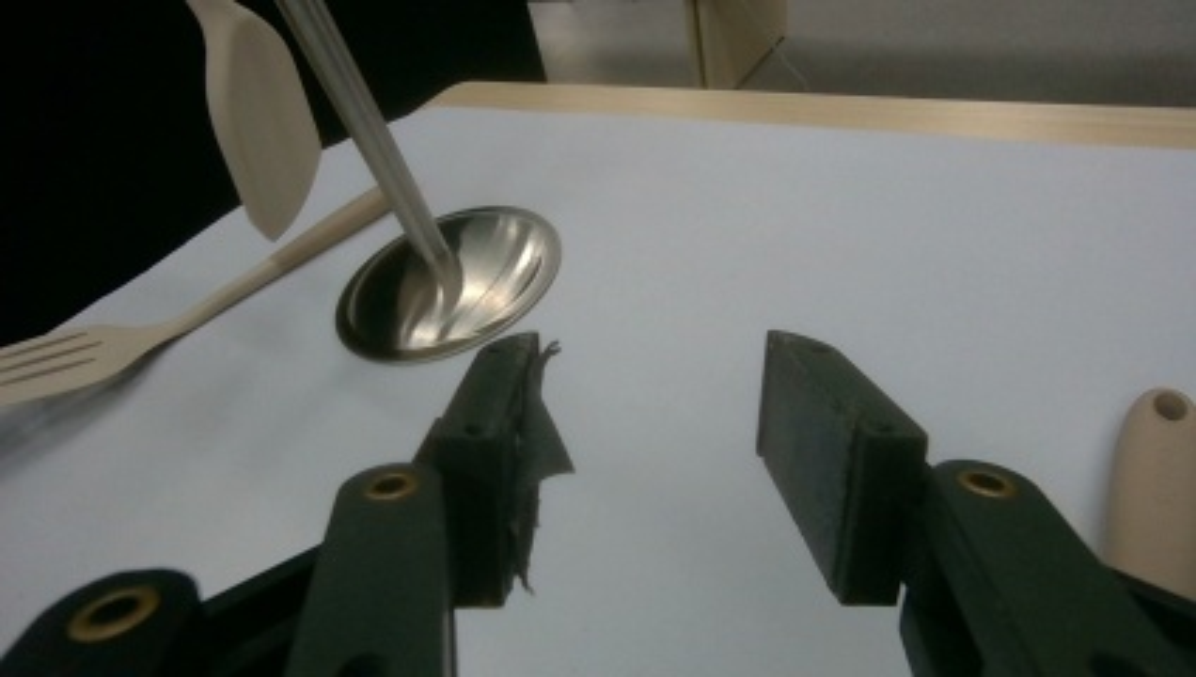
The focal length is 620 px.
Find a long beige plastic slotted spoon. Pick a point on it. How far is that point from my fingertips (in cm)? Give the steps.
Where the fingertips would meet: pixel (645, 374), depth ≈ 11.2 cm
Long beige plastic slotted spoon: pixel (260, 111), depth ≈ 30.7 cm
Forward = object depth − fingertip depth = 30.7 − 11.2 = 19.5 cm
Right of the fingertips ≈ -17.8 cm
Down from the fingertips ≈ -12.1 cm
Straight-line distance = √(forward² + right² + down²) = √(19.5² + (-17.8)² + (-12.1)²) = 29.0 cm
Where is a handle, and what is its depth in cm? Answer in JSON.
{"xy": [368, 207], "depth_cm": 46.3}
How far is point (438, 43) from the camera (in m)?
1.248
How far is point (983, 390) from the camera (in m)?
0.244
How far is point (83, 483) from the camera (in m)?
0.328
